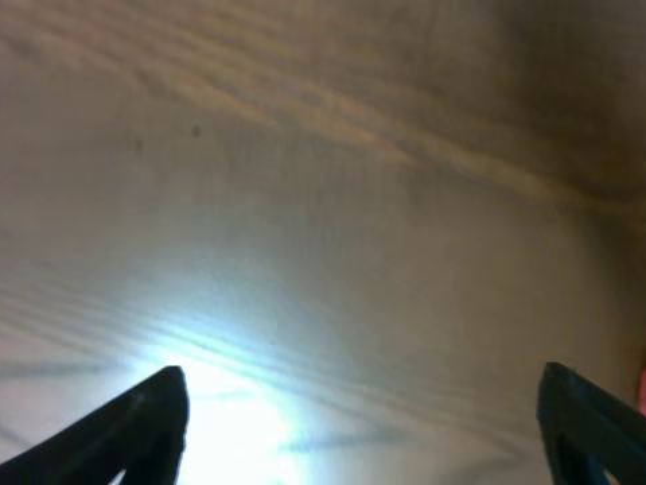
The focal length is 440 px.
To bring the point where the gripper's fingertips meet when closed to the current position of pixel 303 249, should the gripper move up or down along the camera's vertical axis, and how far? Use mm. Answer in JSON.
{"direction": "up", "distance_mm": 29}

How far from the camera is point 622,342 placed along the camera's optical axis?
0.293 meters

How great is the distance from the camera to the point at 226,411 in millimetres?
300

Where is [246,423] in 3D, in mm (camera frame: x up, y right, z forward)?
(-122, -50, 300)

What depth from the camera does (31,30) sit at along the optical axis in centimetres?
29.8

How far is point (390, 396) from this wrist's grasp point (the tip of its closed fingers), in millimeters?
219

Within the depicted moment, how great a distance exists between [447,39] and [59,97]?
10.26 inches

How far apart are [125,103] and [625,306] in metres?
0.371

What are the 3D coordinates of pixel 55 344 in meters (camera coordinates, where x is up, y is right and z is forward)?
(-0.067, -0.175, 0.301)

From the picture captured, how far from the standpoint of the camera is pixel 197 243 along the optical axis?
11.74 inches

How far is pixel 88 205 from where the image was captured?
299 mm

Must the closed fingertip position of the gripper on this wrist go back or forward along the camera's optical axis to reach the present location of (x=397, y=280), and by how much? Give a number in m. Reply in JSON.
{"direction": "forward", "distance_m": 0.201}

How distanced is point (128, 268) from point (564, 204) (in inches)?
11.84

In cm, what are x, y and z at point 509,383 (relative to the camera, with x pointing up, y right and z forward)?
(-9.9, 13.1, 29.5)

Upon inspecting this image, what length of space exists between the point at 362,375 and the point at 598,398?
23.5 cm

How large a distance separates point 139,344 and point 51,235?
91mm

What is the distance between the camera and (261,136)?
0.296 meters

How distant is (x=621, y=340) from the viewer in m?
0.293

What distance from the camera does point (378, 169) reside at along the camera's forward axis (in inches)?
11.60

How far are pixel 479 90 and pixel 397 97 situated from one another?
0.189 ft

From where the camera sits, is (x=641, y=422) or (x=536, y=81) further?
(x=536, y=81)

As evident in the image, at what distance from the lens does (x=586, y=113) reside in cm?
29.1

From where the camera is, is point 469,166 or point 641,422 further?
point 469,166

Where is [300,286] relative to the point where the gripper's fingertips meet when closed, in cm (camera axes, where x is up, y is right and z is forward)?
(0.5, -2.2, 20.3)
